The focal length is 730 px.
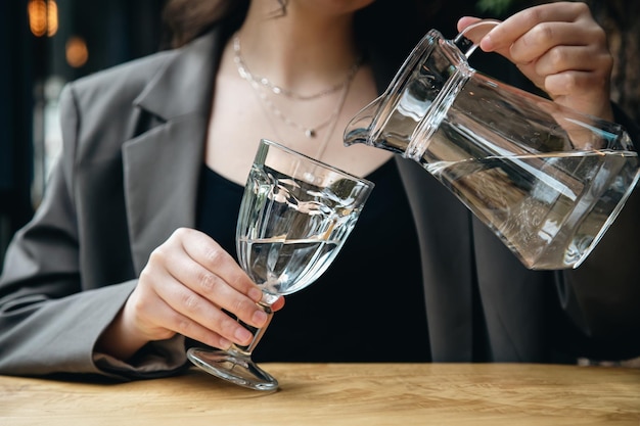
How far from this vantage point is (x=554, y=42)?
0.86 meters

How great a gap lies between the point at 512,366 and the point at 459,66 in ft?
1.53

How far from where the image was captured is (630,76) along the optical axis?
72.3 inches

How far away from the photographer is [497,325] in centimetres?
125

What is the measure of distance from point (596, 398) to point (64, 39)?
10.3 feet

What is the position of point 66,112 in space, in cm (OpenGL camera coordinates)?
(-48, 19, -138)

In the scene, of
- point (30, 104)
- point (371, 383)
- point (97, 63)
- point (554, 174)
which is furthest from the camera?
point (97, 63)

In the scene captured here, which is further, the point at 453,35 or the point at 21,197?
the point at 21,197

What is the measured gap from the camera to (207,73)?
1.39 m

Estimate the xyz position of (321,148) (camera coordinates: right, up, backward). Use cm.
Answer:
(0, 12, -133)

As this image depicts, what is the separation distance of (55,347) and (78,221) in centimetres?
41

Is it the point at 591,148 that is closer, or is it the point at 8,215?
the point at 591,148

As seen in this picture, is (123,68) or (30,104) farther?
(30,104)

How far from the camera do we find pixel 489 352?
4.20 ft

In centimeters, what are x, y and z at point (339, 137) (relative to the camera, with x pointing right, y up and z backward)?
(4, 14, -135)

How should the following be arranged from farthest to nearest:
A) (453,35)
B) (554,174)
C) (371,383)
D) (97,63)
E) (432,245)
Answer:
(97,63) > (453,35) > (432,245) > (371,383) > (554,174)

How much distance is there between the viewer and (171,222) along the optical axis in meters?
1.24

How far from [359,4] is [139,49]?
2.92 meters

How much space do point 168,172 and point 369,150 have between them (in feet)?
1.18

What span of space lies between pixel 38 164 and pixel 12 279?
6.45 ft

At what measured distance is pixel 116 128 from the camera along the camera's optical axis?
1370 mm

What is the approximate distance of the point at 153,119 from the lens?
4.46ft

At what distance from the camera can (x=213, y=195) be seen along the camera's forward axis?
1.28 metres
